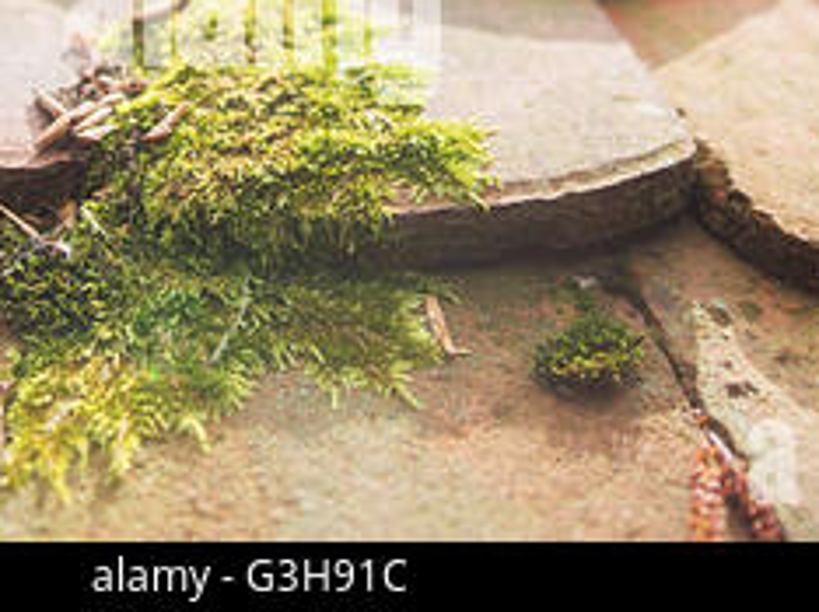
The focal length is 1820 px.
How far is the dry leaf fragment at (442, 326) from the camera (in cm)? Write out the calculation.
Edges: (426, 294), (461, 357)
Actual size ≈ 3.0 cm
Size in the image = √((461 - 426)² + (357 - 294)²) = 72 px
Distance from the camera = focal length · actual size / size in the image = 1820 · 3.0 / 72 = 75.8 cm
